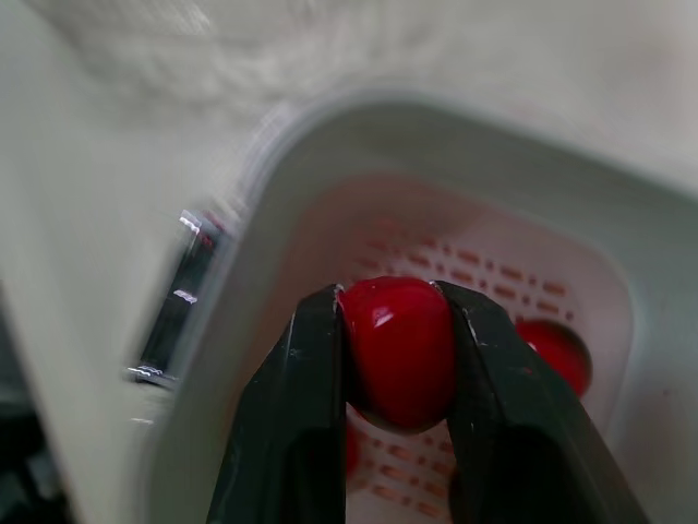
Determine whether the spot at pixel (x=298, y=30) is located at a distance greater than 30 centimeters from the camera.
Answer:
No
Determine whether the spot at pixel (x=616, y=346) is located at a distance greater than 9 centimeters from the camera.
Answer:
Yes
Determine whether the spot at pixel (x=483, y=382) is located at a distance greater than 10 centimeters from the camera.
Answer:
No
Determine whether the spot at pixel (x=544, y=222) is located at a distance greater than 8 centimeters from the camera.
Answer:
Yes
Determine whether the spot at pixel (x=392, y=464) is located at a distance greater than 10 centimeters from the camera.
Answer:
Yes
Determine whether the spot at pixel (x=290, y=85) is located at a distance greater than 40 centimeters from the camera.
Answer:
No
